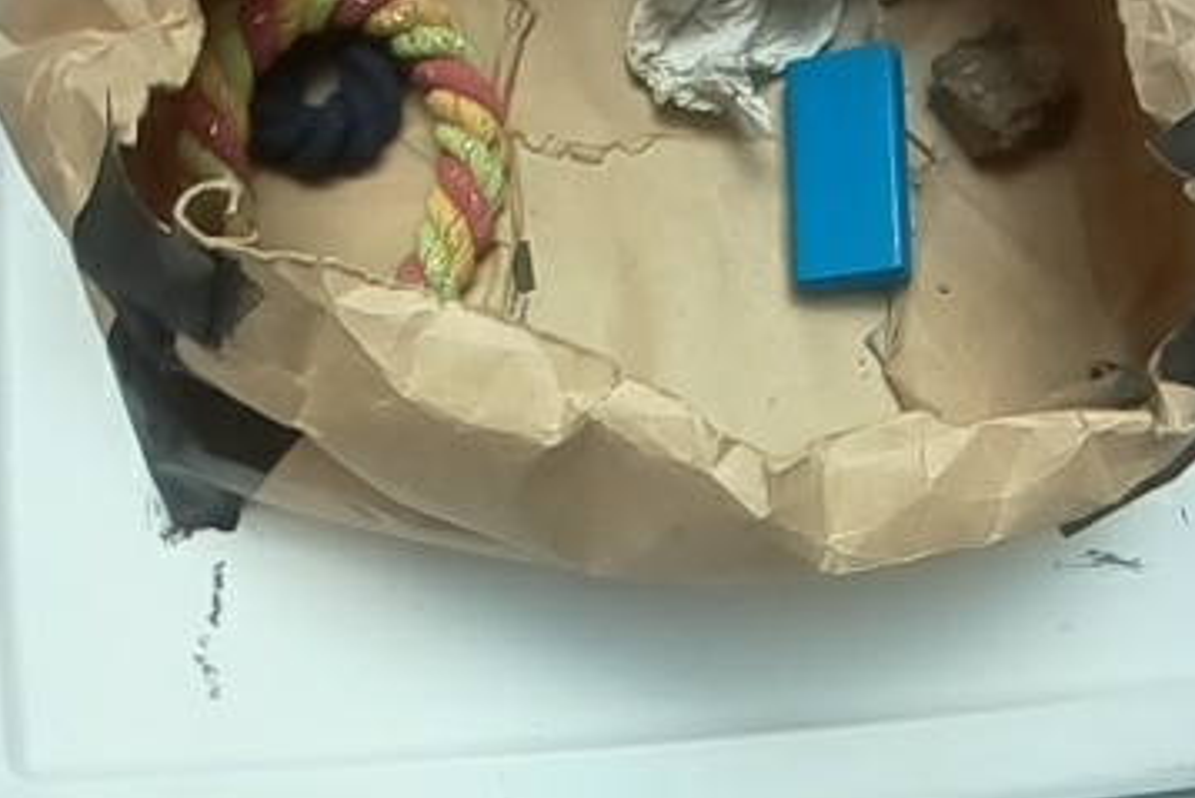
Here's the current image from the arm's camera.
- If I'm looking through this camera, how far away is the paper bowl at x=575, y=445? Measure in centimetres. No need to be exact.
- Looks like 19 cm.
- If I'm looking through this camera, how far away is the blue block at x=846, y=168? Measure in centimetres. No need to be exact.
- Looks like 28 cm.
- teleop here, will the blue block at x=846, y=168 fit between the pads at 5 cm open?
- Yep
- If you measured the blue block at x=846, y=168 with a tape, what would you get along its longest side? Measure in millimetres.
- It measures roughly 64 mm.
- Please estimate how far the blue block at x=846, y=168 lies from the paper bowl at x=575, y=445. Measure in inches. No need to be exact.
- Estimated: 6 in.
